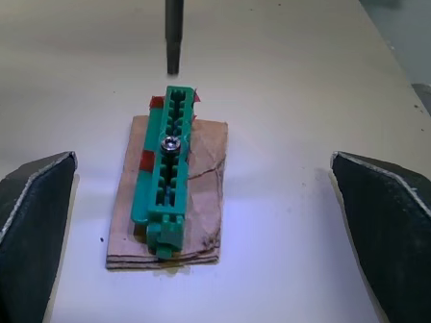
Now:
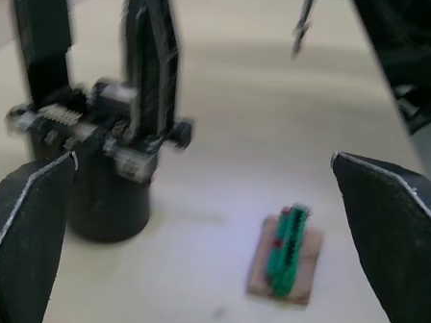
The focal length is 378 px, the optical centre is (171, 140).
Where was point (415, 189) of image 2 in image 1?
on the gripper
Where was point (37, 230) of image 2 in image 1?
on the gripper
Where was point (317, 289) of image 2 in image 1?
[224, 233]
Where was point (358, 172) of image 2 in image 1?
on the gripper
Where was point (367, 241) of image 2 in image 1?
on the gripper
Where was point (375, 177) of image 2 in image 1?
on the gripper
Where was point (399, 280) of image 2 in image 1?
on the gripper
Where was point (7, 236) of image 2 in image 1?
on the gripper
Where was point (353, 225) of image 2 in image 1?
on the gripper
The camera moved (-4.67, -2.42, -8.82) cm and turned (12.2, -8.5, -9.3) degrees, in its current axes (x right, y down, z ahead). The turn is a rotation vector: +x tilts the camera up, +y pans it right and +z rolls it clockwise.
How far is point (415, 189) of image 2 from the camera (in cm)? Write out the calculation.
In image 1: it moves with the camera, so can't triangulate
Estimated depth: about 7.0 cm
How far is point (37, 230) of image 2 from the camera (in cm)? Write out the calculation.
In image 1: it moves with the camera, so can't triangulate
Estimated depth: about 7.3 cm
